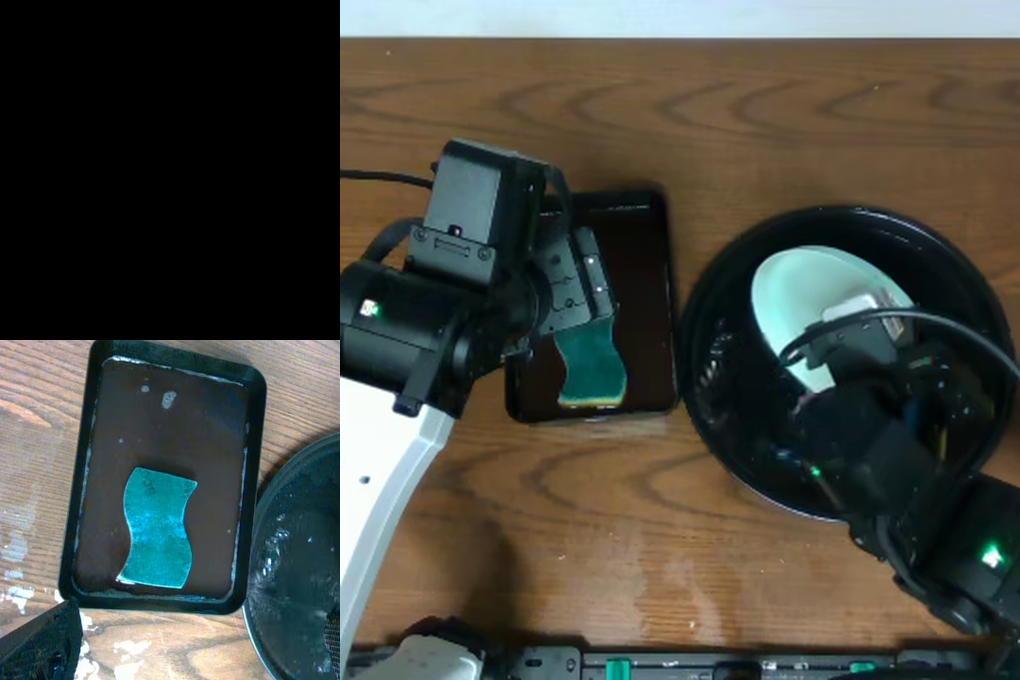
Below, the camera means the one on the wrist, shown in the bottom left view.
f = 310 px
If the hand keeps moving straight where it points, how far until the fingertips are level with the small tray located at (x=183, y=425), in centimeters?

roughly 28.5 cm

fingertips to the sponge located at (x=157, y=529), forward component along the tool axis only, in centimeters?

roughly 21.5 cm

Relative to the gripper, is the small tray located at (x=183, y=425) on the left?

yes

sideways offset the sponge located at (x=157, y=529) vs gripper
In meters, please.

0.050 m left

